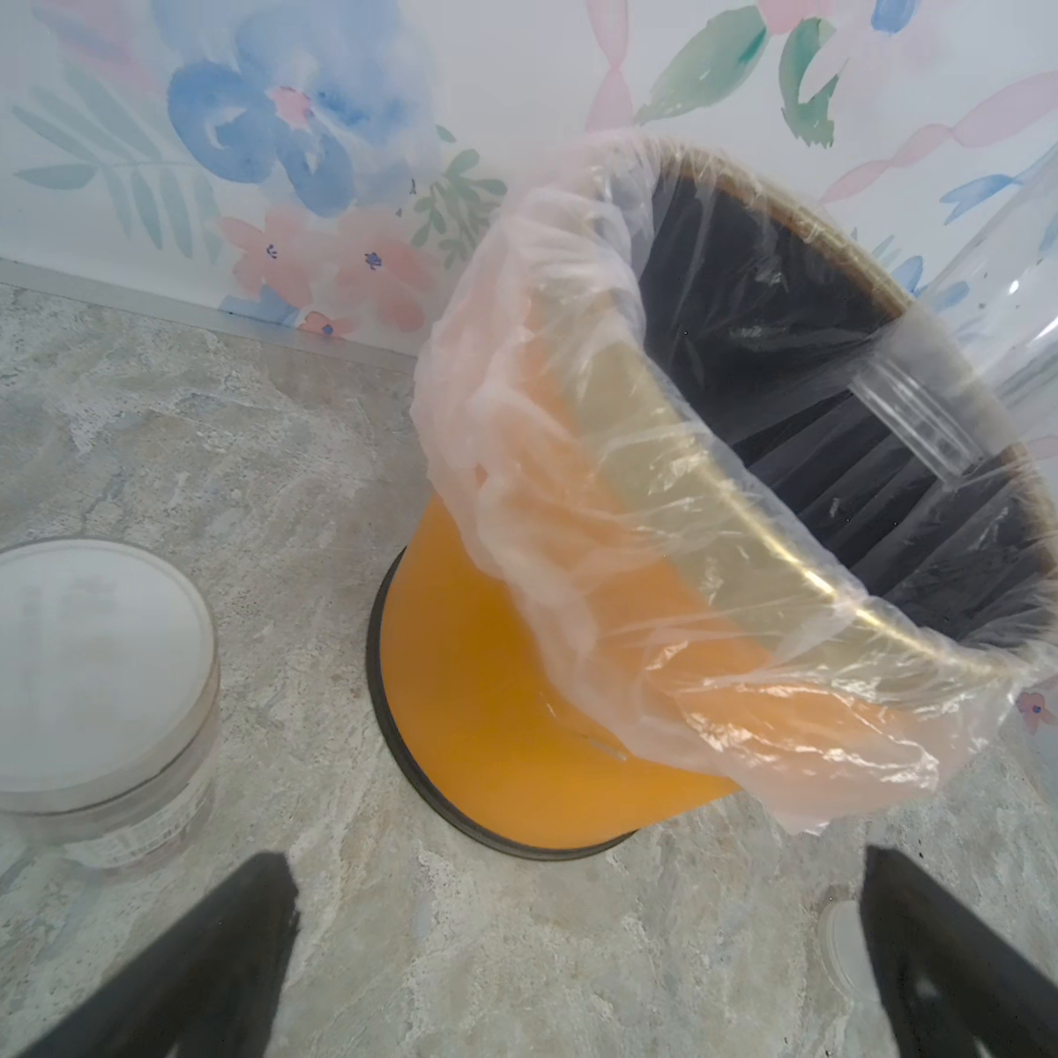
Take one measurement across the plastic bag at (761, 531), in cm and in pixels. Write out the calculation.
Physical size ≈ 19.4 cm
Edges: (511, 195), (944, 777)
Size in pixels = √((944 − 511)² + (777 − 195)²) = 725 px
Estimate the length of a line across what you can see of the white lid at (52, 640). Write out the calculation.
Physical size ≈ 6.4 cm
Edges: (52, 540), (52, 811)
Size in pixels = 811 − 540 = 271 px
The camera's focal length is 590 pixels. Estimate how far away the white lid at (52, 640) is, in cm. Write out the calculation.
Depth = focal length × physical size / size in pixels = 590 × 6.4 / 271 = 13.9 cm
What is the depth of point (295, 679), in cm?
32.4
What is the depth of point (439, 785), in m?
0.315
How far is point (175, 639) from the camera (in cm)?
16.0
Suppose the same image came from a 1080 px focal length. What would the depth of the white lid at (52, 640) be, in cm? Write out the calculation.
Depth = focal length × physical size / size in pixels = 1080 × 6.4 / 271 = 25.5 cm
